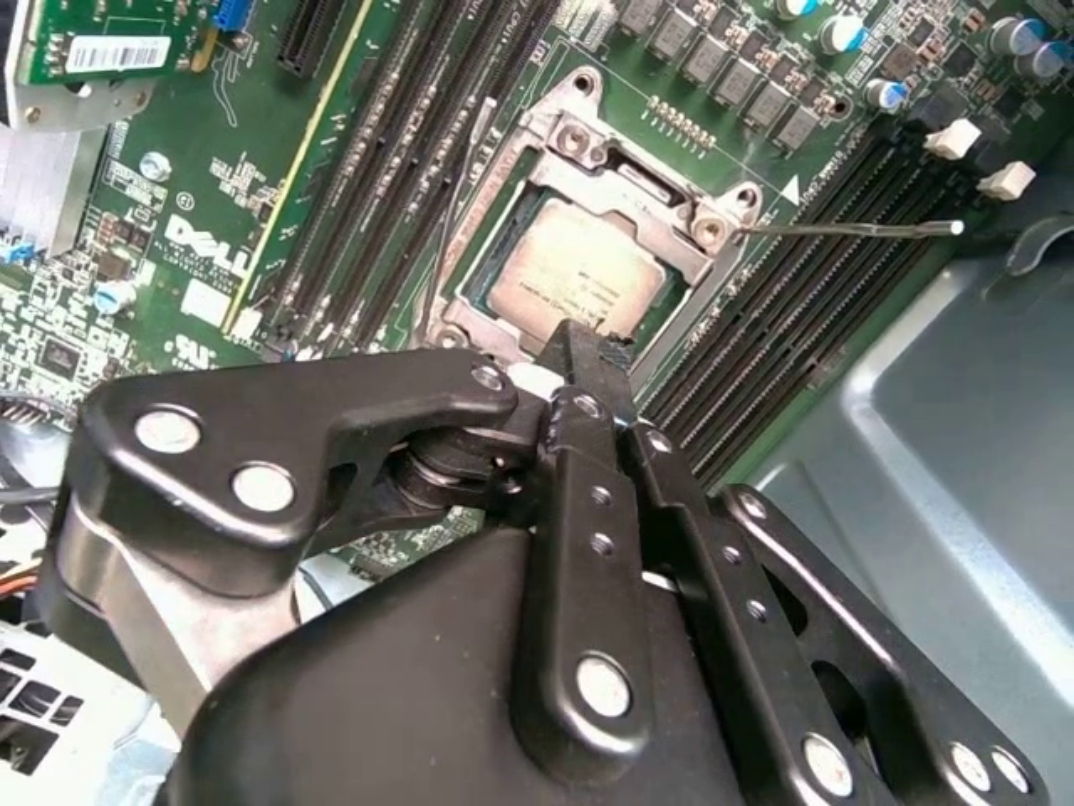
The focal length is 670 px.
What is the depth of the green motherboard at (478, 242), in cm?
20.1
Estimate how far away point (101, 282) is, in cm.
20.6
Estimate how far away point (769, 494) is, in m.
0.224
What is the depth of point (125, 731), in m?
0.189
